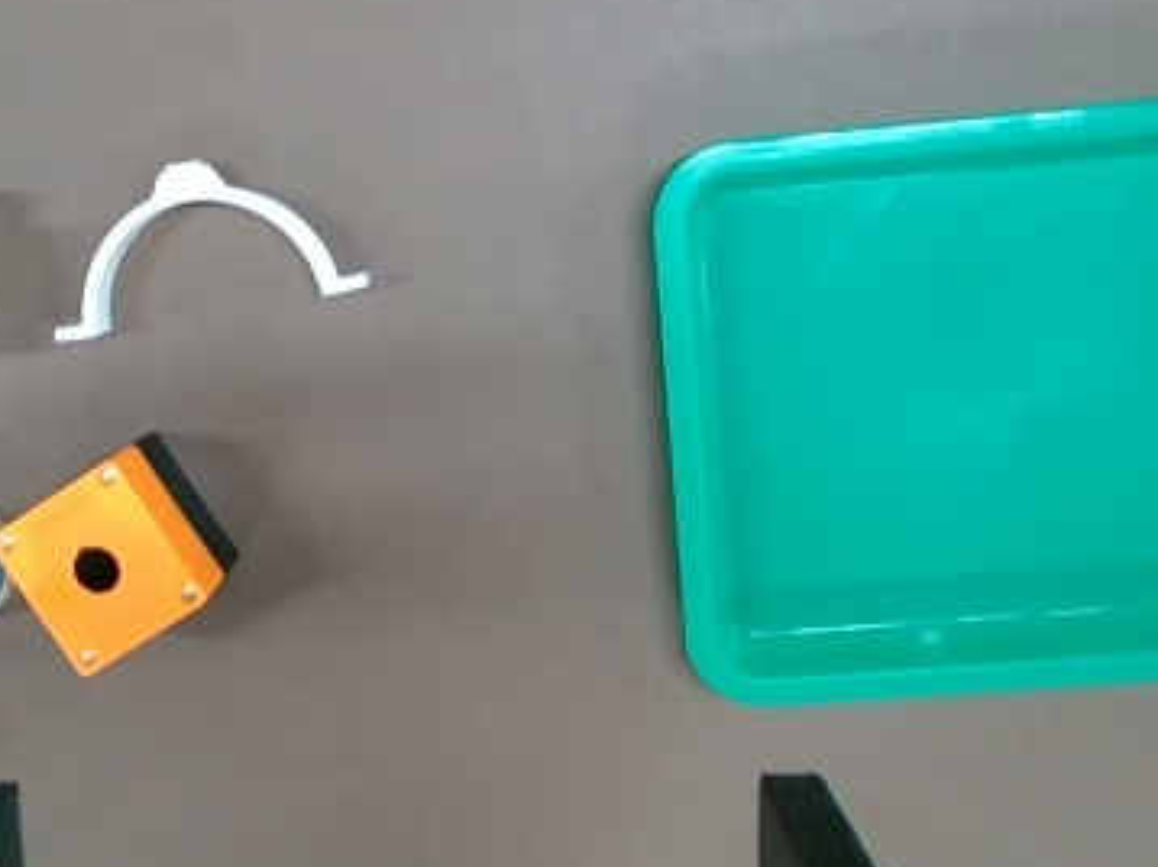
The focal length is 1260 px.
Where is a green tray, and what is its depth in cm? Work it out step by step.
Location: (1043, 393)
Endpoints: (1036, 115), (1078, 683)
Size in the image = sqrt((1078 - 1036)^2 + (683 - 115)^2) = 570 px
Physical size ≈ 26.3 cm
Distance = focal length * physical size / size in the image = 1260 * 26.3 / 570 = 58.1 cm
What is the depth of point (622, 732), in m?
0.625
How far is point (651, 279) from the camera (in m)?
0.589
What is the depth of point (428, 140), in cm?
58.6
